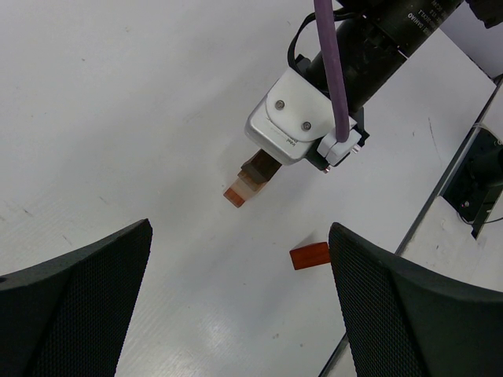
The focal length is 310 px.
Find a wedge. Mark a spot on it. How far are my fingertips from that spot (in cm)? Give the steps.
Where the fingertips would meet: pixel (238, 227), depth: about 14.9 cm
Wedge: pixel (308, 254), depth: about 44.1 cm
Forward = object depth - fingertip depth = 44.1 - 14.9 = 29.2 cm
Right of the fingertips: about 8.9 cm
Down from the fingertips: about 7.5 cm
Distance = sqrt(forward^2 + right^2 + down^2) = sqrt(29.2^2 + 8.9^2 + 7.5^2) = 31.4 cm
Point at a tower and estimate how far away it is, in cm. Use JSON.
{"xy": [245, 184], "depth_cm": 38.9}
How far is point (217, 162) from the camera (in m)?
0.458
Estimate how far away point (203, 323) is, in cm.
40.3
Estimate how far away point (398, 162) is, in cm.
55.0
